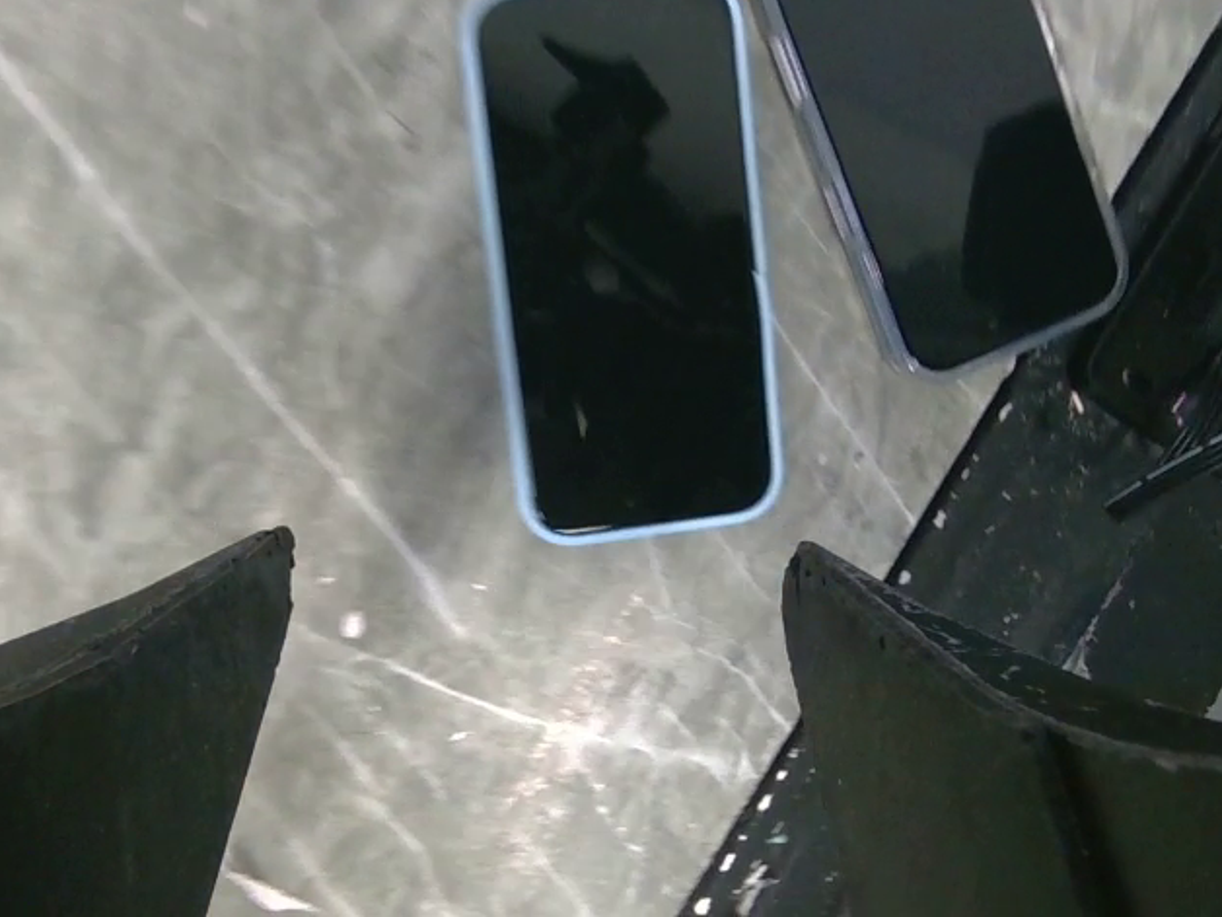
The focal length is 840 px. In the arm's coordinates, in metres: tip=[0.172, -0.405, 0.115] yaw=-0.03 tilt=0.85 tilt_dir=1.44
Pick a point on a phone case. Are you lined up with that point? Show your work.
Phone case: pixel (884, 322)
Spot straight below the gripper: (513, 501)
Offset right in the picture ≈ 0.105 m
Offset up in the picture ≈ 0.052 m
Picture right, in the arm's axes = (cos(yaw), sin(yaw)) = (cos(-0.03), sin(-0.03)) = (1.000, -0.030)
Picture up, in the arm's axes = (-sin(yaw), cos(yaw)) = (0.030, 1.000)
Move = offset right · picture right + offset up · picture up = 0.105 · (1.000, -0.030) + 0.052 · (0.030, 1.000) = (0.107, 0.049) m
Goal = tip + move = (0.172, -0.405) + (0.107, 0.049) = (0.279, -0.356) m
Distance to move = √(0.107² + 0.049²) = 0.118 m
Lined up (within 0.02 m)? 0.118 ≥ 0.02, so no
